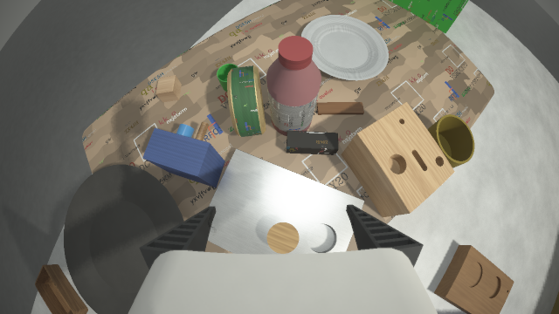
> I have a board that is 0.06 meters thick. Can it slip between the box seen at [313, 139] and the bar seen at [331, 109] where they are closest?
no
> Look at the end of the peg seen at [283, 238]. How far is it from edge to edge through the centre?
0.03 meters
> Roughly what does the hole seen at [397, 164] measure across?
0.02 meters
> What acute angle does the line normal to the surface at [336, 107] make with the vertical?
0°
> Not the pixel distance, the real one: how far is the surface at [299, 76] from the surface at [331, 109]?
0.13 meters
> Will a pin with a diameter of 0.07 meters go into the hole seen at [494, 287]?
no
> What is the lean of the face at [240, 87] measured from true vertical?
81°
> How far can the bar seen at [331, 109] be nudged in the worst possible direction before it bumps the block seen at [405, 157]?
0.03 meters
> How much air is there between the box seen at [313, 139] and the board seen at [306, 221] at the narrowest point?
0.02 meters
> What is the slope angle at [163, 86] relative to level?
1°
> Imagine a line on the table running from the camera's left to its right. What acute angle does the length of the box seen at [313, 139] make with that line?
3°
